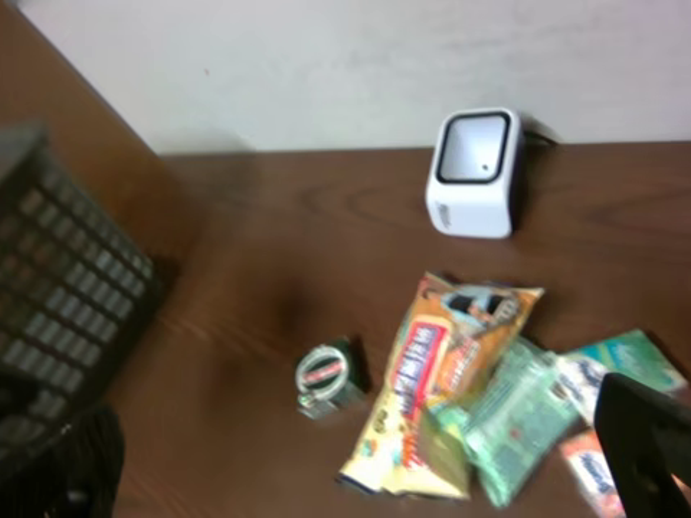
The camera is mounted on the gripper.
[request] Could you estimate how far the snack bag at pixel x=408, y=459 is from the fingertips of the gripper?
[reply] 10.9 in
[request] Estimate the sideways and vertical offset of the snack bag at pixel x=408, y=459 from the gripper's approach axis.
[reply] right by 1.8 in and down by 8.1 in
